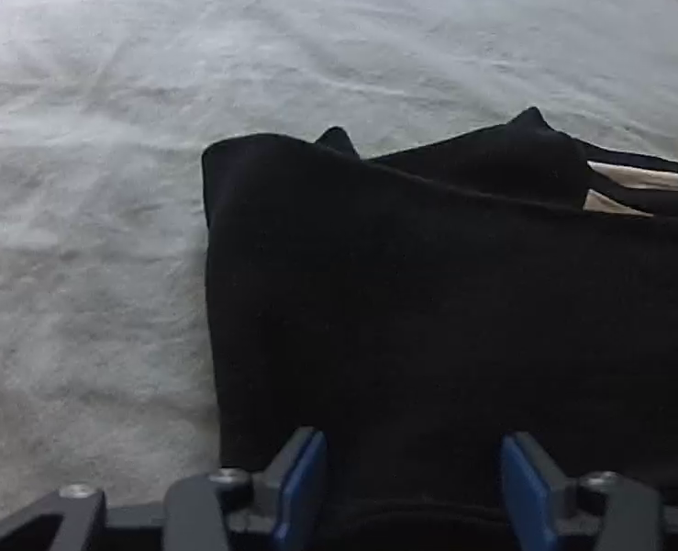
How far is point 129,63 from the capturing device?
1.020 ft

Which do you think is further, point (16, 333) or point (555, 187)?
point (555, 187)

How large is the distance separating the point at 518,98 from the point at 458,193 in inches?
4.71

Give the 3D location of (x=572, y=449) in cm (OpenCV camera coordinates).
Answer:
(5.7, 4.3, 15.8)

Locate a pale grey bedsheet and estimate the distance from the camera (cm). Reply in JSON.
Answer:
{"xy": [144, 82], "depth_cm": 29.7}

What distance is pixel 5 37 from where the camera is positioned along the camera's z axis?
32.9 cm

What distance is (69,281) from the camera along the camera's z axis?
0.198 metres

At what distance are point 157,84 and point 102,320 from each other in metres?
0.148

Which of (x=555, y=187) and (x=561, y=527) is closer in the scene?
(x=561, y=527)

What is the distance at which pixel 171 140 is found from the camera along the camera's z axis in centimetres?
26.2

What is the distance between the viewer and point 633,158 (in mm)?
290

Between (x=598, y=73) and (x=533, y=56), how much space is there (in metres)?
0.040

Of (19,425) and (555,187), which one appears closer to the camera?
(19,425)

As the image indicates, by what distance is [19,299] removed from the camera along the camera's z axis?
189mm

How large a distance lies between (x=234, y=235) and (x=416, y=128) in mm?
129

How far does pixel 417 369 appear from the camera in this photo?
175mm

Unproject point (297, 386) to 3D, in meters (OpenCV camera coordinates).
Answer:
(-0.010, 0.027, 0.164)

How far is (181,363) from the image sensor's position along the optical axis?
0.592ft
